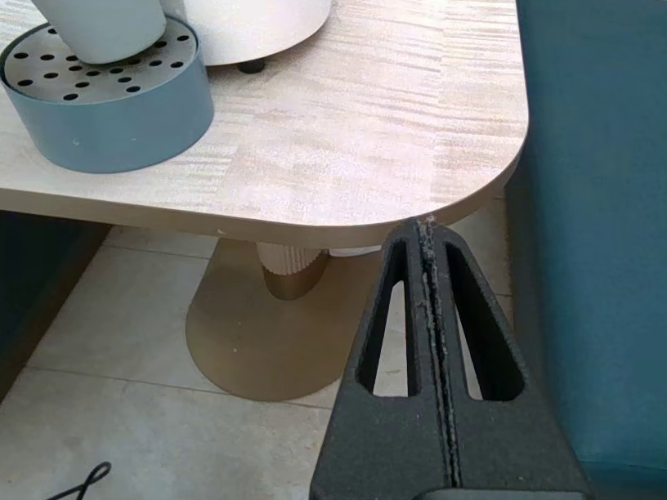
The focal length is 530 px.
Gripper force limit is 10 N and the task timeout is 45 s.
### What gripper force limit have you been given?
My gripper force limit is 10 N.

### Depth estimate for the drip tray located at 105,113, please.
It's about 30.9 centimetres away.

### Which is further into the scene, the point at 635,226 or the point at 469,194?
The point at 635,226 lies farther out.

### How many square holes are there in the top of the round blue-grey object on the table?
The holes in its top aren't square; they are round.

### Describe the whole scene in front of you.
My black gripper is closed in front of a pale, wood-patterned table with a rounded corner. On the table are a round blue-grey holder with a perforated top, a light container resting on it, and part of a white round-based object. Below are a brownish table base and pale floor tiles, with a blue-green upholstered surface on the right.

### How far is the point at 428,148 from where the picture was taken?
About 35.5 centimetres.

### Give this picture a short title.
Black gripper at the rounded corner of a pale table.

